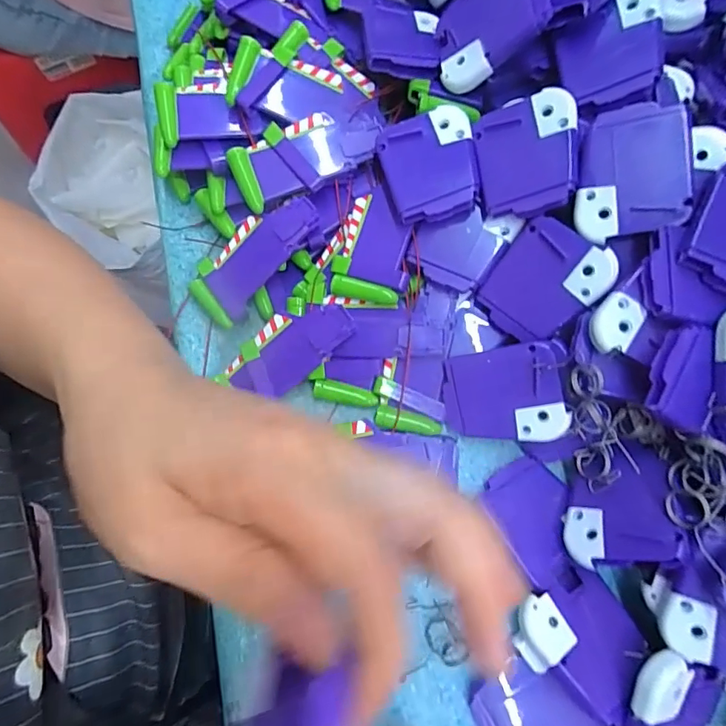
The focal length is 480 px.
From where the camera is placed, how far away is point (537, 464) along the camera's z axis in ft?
0.88

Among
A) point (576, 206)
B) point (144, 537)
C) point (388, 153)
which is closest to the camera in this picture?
point (144, 537)

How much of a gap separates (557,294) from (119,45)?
72.5 centimetres

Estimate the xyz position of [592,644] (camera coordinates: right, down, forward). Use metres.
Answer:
(0.111, 0.137, 0.235)

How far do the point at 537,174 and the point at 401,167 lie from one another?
0.07 meters

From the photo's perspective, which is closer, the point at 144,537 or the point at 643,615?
the point at 144,537

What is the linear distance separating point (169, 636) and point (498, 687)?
0.640 feet

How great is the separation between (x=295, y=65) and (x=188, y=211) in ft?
0.37

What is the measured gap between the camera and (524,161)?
10.02 inches

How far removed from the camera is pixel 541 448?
0.27 meters

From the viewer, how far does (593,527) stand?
0.24 metres

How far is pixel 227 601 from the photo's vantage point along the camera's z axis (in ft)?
0.41

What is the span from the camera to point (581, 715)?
23.2 cm

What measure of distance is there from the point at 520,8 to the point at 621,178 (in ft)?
0.35

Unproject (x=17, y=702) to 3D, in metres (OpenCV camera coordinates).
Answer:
(-0.147, 0.145, 0.206)

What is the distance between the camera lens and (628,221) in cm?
24.0

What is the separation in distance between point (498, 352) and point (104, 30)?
0.71 m

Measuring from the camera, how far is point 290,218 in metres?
0.28

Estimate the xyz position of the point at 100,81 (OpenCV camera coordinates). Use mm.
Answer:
(-406, -436, 746)

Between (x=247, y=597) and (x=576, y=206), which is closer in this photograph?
(x=247, y=597)

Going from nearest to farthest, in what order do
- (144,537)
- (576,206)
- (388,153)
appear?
(144,537) → (576,206) → (388,153)

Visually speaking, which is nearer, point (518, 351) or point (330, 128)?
point (518, 351)

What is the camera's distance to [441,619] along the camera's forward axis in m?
0.26
